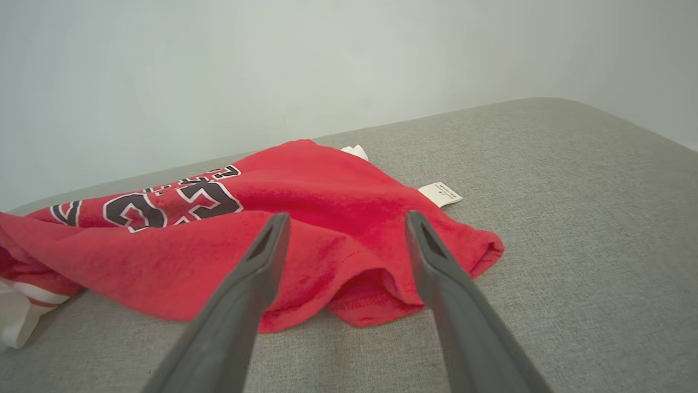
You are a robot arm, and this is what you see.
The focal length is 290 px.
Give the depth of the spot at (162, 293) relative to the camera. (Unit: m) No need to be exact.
0.20

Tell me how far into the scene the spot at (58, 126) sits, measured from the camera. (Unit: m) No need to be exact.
0.60

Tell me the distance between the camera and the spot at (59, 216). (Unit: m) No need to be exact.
0.23

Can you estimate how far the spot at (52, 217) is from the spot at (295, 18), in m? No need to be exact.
0.46

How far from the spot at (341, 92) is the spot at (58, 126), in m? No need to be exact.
0.60

